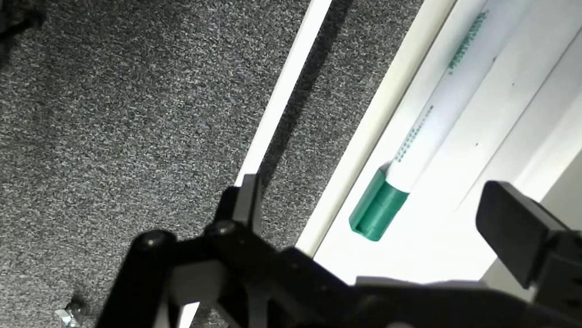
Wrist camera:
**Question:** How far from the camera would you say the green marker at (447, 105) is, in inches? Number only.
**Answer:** 7.7

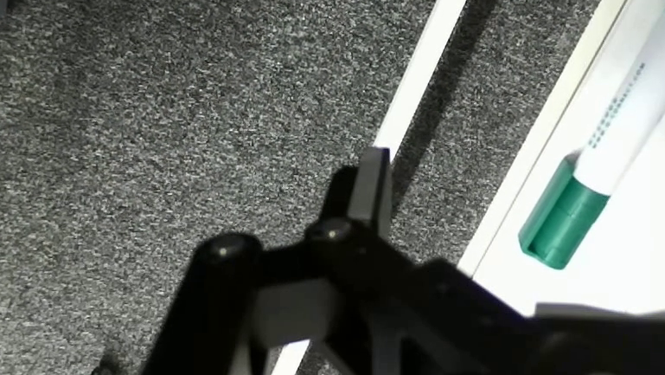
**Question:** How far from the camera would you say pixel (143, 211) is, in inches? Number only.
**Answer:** 38.0

